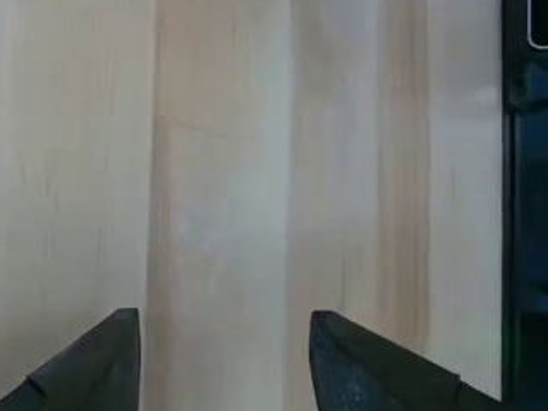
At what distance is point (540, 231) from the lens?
10.64 inches

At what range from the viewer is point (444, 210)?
22.4 cm

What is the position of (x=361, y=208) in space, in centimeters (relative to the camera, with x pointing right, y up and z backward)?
(2.7, -0.1, -18.3)

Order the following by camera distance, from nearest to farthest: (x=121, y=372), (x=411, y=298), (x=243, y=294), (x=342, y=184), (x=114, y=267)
(x=121, y=372)
(x=114, y=267)
(x=243, y=294)
(x=342, y=184)
(x=411, y=298)

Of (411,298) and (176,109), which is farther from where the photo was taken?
(411,298)

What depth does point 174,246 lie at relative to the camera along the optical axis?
0.413ft

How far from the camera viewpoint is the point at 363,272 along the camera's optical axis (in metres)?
0.182

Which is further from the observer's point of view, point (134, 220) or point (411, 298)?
point (411, 298)

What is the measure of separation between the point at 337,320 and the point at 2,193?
0.216ft

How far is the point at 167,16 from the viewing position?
12.9 cm

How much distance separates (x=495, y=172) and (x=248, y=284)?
15.7cm

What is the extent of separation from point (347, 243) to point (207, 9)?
0.264 ft

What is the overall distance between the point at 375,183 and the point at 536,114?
12.1cm

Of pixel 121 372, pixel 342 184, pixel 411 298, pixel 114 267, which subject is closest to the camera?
pixel 121 372

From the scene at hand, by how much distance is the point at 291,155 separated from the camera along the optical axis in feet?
0.521

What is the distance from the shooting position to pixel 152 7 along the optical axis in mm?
125

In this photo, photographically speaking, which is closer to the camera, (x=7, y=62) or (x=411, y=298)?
(x=7, y=62)

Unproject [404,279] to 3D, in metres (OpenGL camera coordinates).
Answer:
(0.044, -0.026, -0.200)

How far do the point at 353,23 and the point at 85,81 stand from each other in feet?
0.332

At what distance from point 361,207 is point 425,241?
0.041 metres

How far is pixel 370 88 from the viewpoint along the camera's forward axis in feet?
0.624

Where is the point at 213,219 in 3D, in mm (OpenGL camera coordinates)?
(-15, -3, -136)

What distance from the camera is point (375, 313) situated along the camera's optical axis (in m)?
0.186
